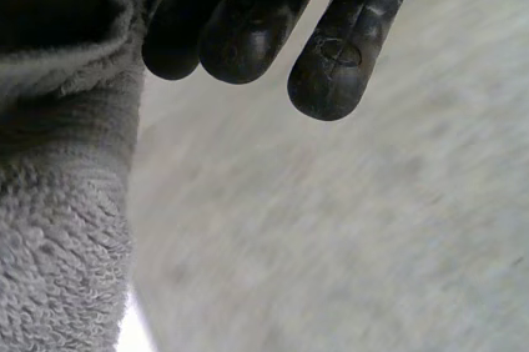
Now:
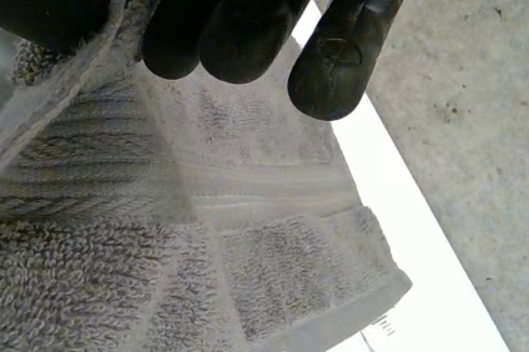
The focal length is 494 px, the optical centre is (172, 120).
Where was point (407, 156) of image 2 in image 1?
[144, 311]
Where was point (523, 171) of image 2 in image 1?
[228, 333]
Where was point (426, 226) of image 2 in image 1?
out of view
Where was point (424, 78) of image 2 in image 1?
[161, 241]
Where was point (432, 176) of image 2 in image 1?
[162, 331]
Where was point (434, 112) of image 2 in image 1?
[167, 274]
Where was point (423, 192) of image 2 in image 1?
[155, 346]
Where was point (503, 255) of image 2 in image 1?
out of view
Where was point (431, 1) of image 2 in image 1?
[170, 176]
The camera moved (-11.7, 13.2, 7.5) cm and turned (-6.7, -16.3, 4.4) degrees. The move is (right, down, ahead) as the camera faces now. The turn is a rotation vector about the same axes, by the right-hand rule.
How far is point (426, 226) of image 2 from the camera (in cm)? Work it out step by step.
Same point in image 1: out of view, so can't triangulate
Depth ≈ 55.8 cm
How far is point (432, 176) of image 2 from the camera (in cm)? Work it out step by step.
Same point in image 1: (162, 331)
Lens distortion: small
Corrected for the turn = (162, 331) rotated by (6.7, 16.3, -4.4) degrees = (317, 267)
Shift in x = 317 - 432 = -115 px
Pixels from centre = 317 - 172 = 145 px
Depth = (focal length * move right - pixels from centre * move ahead) / shift = (494 * (-11.7) - 145 * 7.5) / (-115) = (-5779.8 - 1087.5) / (-115) = -6867.3 / (-115) = 59.7 cm
